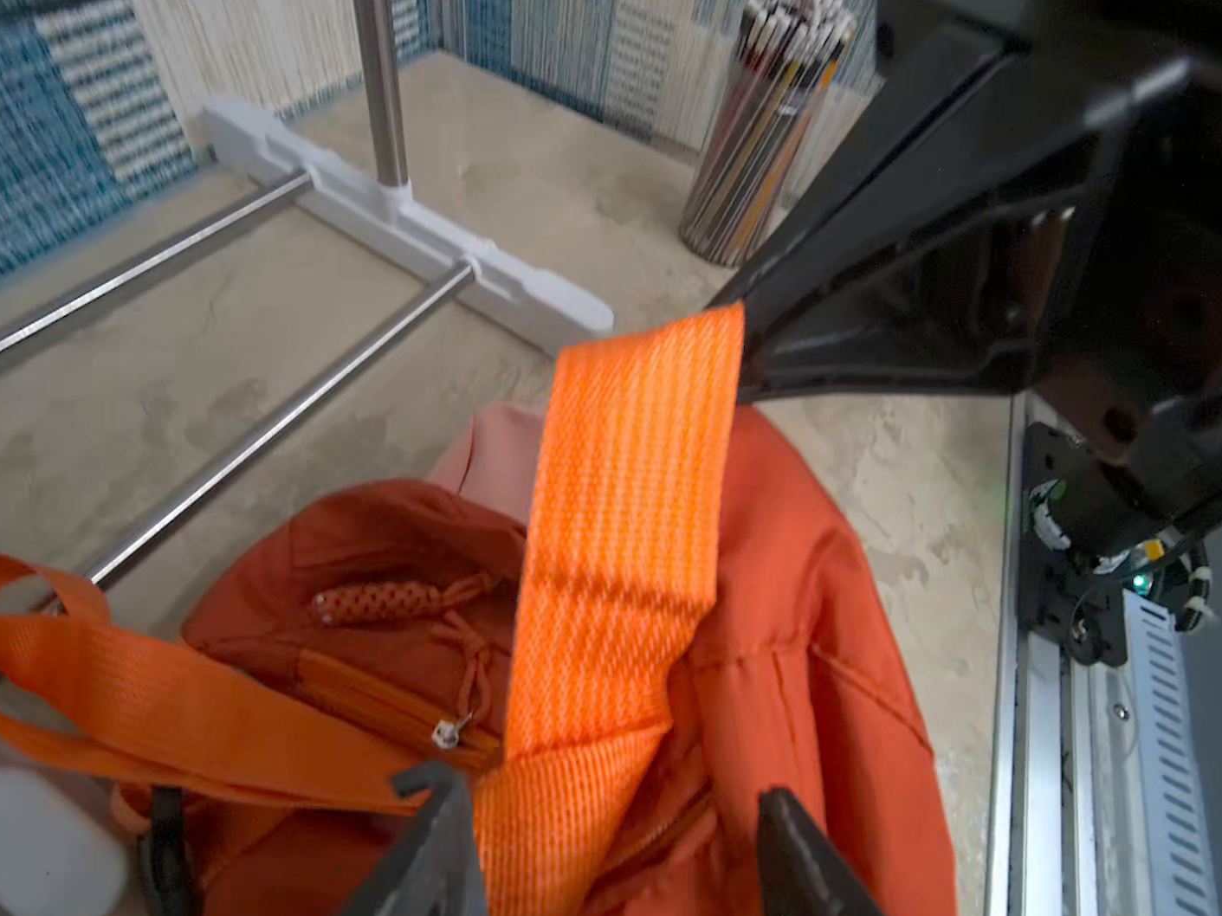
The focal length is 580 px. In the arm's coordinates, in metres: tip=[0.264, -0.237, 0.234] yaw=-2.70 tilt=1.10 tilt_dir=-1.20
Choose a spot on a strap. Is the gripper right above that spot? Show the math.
Strap: at (175, 719)
Spot straight below the gripper: (607, 832)
Gap right in the image ~ -0.157 m
Gap up in the image ~ 0.052 m
Image right, in the arm's axes = (cos(yaw), sin(yaw)) = (cos(-2.70), sin(-2.70)) = (-0.904, -0.427)
Image up, in the arm's axes = (-sin(yaw), cos(yaw)) = (0.427, -0.904)
Move = gap right * image right + gap up * image up = -0.157 * (-0.904, -0.427) + 0.052 * (0.427, -0.904) = (0.164, 0.020) m
New position = tip + move = (0.264, -0.237) + (0.164, 0.020) = (0.428, -0.217) m
Distance to move = sqrt(0.164**2 + 0.020**2) = 0.165 m
Lined up (within 0.02 m)? 0.165 >= 0.02, so no
